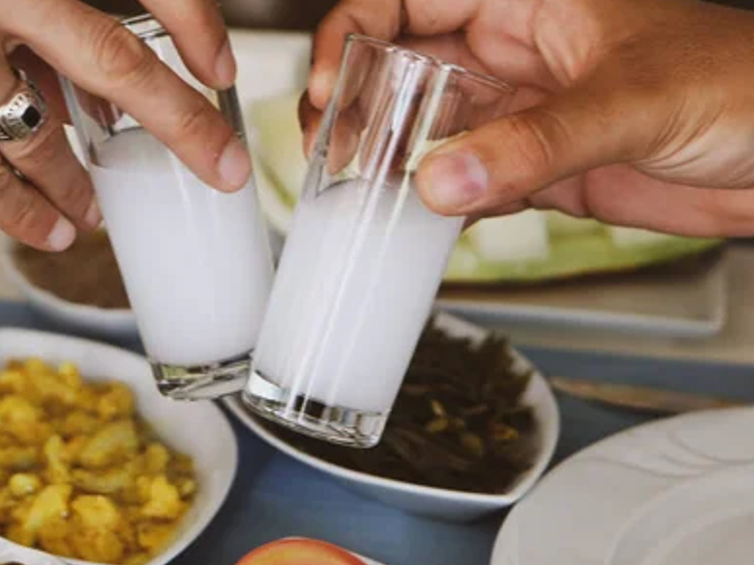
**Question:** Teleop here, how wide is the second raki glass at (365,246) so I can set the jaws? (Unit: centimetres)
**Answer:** 5.4cm

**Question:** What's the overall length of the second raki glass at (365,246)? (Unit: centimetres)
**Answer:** 13.6cm

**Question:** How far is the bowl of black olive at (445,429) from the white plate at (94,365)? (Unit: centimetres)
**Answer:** 16.9cm

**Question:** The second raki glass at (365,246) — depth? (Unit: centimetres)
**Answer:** 68.7cm

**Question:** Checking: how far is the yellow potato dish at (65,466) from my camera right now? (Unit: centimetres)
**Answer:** 79.4cm

